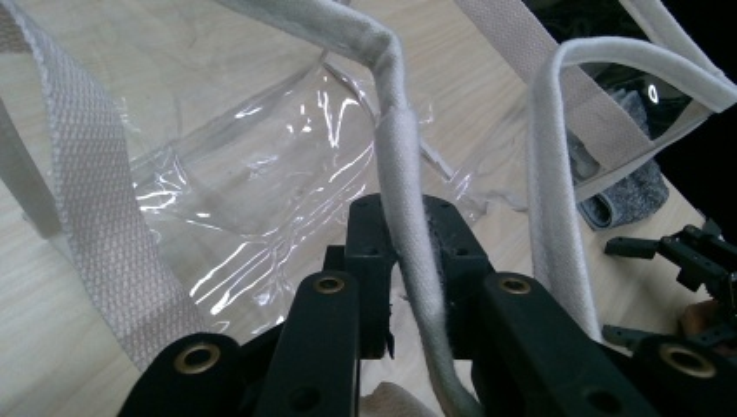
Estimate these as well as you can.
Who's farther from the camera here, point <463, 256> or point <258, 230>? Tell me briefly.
Point <258, 230>, I'd say.
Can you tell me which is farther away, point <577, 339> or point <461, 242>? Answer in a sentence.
That would be point <461, 242>.
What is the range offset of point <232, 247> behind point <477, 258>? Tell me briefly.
17.2 cm.
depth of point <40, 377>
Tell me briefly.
Depth: 19.5 cm.
